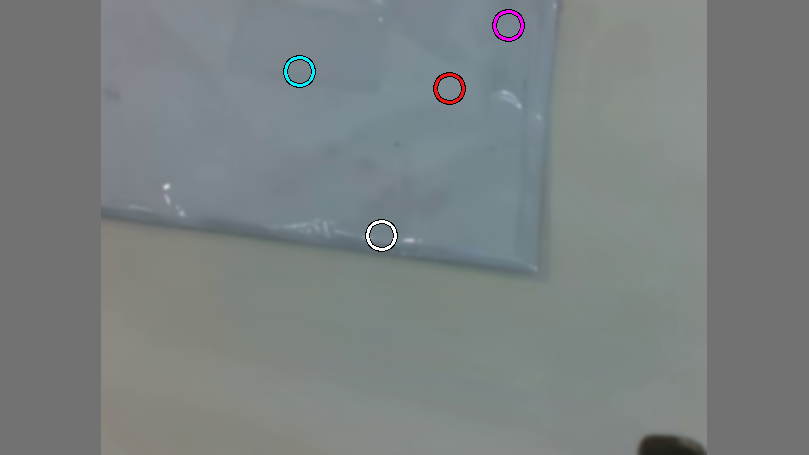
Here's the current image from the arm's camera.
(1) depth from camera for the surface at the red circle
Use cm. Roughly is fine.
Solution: 58 centimetres.
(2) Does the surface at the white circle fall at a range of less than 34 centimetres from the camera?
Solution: No.
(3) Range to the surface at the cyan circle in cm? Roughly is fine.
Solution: 58 centimetres.
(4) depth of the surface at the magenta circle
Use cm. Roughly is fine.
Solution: 61 centimetres.
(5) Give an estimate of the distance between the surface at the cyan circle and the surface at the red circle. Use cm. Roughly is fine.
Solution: 9 centimetres.
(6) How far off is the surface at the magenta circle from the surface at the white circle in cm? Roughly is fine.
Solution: 18 centimetres.
